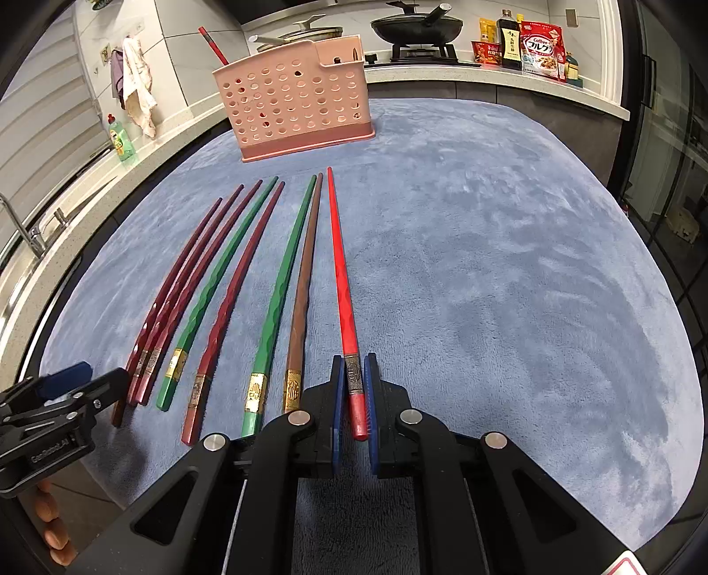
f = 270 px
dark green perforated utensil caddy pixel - not in frame
perforated pink plastic caddy visible - yes
estimated 3D distance, the surface at (x=193, y=289) to the surface at (x=561, y=358) - 23.7 cm
plush blue mat pixel - (x=509, y=288)
the surface at (x=271, y=443) depth estimate - 6.1 cm
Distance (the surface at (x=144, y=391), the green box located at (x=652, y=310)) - can't see any green box
